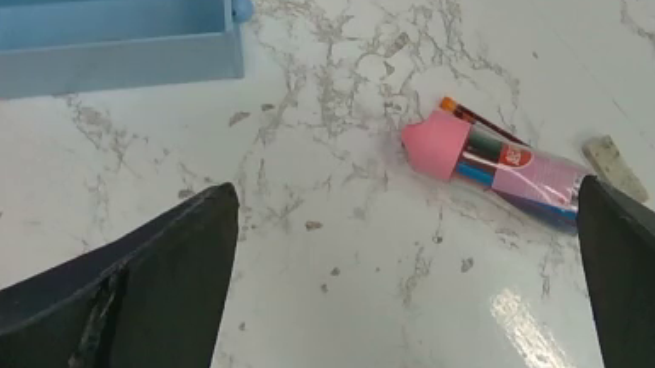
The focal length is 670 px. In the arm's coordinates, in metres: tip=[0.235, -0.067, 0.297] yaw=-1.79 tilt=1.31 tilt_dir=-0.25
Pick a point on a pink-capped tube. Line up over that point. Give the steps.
Pink-capped tube: at (494, 167)
Where the gripper would land: (362, 339)
Error right in the image ≈ 0.080 m
Error up in the image ≈ 0.101 m
Image right, in the arm's axes = (cos(yaw), sin(yaw)) = (cos(-1.79), sin(-1.79)) = (-0.217, -0.976)
Image up, in the arm's axes = (-sin(yaw), cos(yaw)) = (0.976, -0.217)
Move = error right × image right + error up × image up = 0.080 × (-0.217, -0.976) + 0.101 × (0.976, -0.217) = (0.081, -0.100) m
New position = tip + move = (0.235, -0.067) + (0.081, -0.100) = (0.316, -0.167) m
Length of the move = √(0.081² + (-0.100)²) = 0.129 m
Lined up before the move (within 0.02 m)? 0.129 ≥ 0.02, so no
